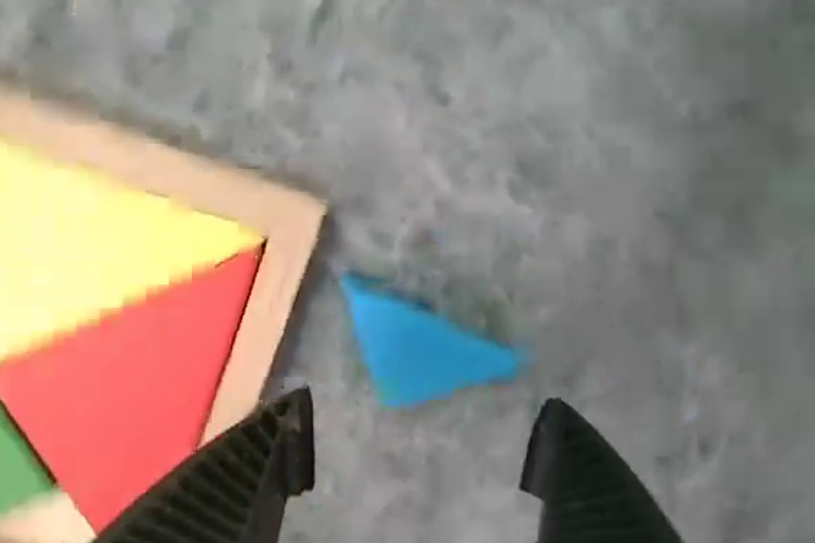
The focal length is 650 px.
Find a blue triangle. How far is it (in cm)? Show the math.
Location: (423, 350)
Opposite edges: (388, 405), (435, 312)
Apparent span = sqrt((435 - 388)^2 + (405 - 312)^2) = 104 px
True span: about 2.5 cm
Distance = focal length * true span / apparent span = 650 * 2.5 / 104 = 15.6 cm
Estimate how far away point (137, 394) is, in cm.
14.6
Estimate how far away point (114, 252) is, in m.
0.137
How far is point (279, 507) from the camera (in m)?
0.111
